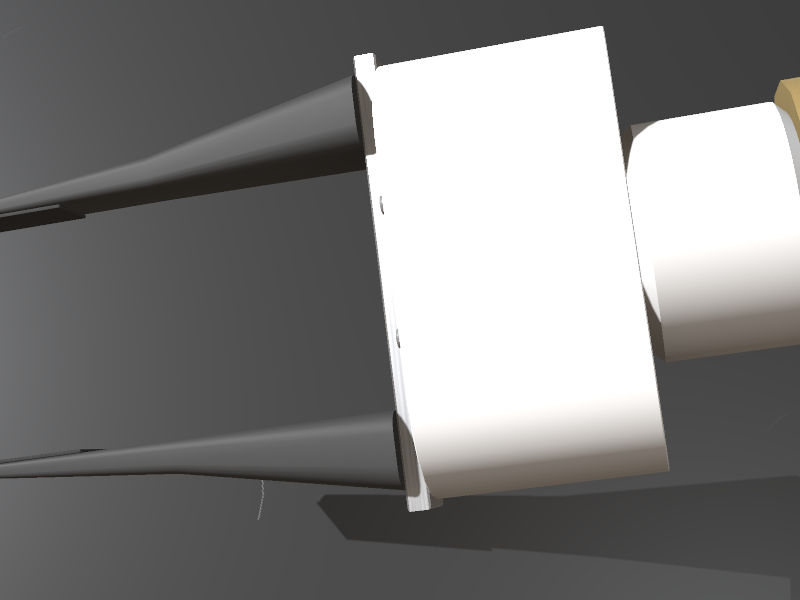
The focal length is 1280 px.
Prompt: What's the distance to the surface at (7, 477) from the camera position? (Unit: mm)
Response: about 345 mm

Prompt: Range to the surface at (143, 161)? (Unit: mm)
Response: about 345 mm

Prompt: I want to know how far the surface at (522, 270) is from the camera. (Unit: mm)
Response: about 307 mm

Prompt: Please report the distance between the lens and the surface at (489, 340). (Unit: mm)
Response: about 307 mm

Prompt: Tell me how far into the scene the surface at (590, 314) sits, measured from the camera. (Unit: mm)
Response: about 303 mm

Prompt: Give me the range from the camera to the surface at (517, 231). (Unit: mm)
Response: about 308 mm

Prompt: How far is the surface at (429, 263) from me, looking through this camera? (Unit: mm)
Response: about 312 mm

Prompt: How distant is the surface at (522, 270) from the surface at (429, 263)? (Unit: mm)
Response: about 23 mm

